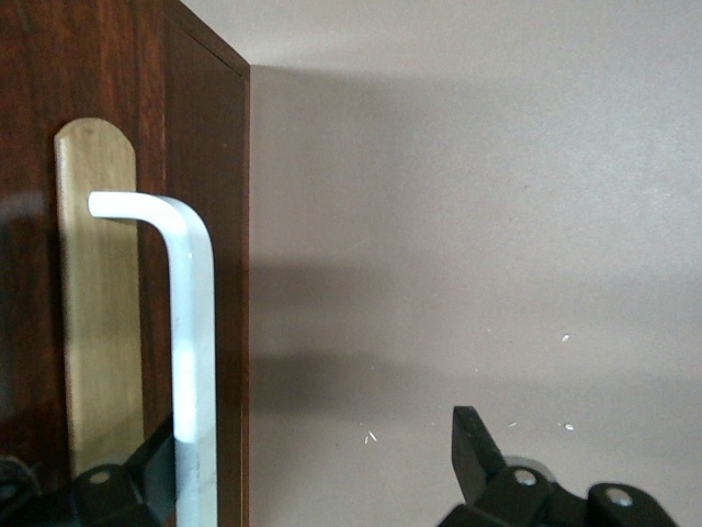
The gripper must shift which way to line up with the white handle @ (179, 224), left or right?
left
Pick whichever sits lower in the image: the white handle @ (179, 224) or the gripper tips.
the gripper tips
